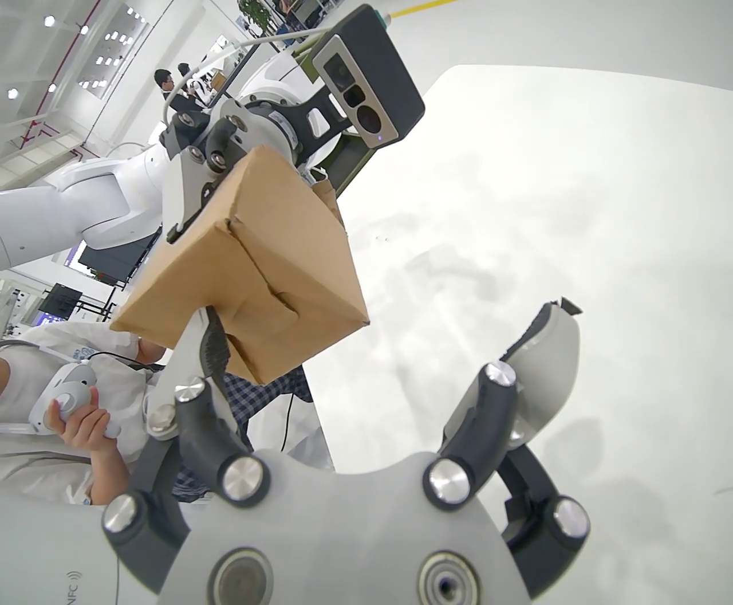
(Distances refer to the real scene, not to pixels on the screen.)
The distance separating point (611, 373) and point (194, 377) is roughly 29 cm.
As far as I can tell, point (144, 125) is 453 cm from the camera.
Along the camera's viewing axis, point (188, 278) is 10 cm out.
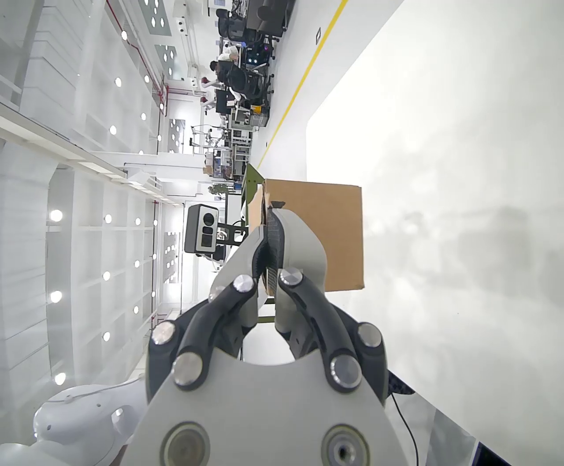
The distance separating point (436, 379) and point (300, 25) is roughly 311 cm.
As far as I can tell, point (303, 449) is 4 cm from the camera.
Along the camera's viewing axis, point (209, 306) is 8 cm out.
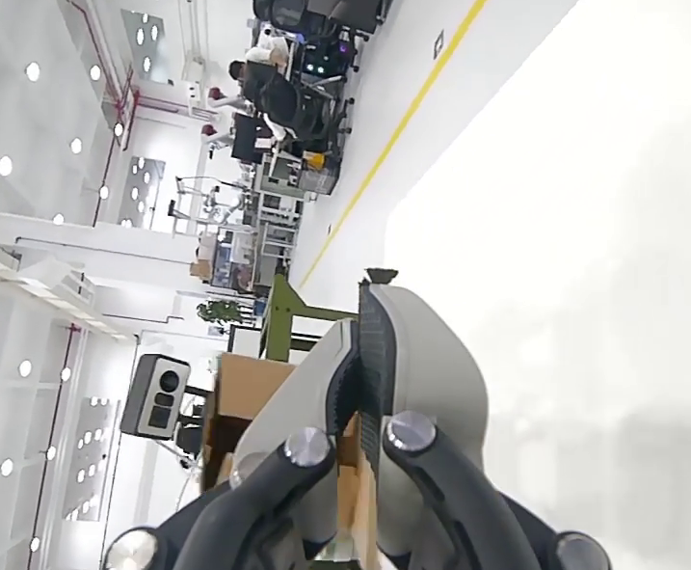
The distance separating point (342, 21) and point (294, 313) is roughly 274 cm.
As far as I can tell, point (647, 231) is 29 cm from the camera.
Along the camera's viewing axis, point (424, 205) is 68 cm out.
